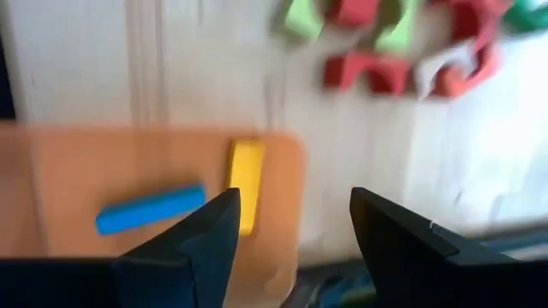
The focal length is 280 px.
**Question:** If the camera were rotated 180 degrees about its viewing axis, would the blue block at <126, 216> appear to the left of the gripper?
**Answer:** no

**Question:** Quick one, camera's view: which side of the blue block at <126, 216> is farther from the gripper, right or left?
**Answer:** left

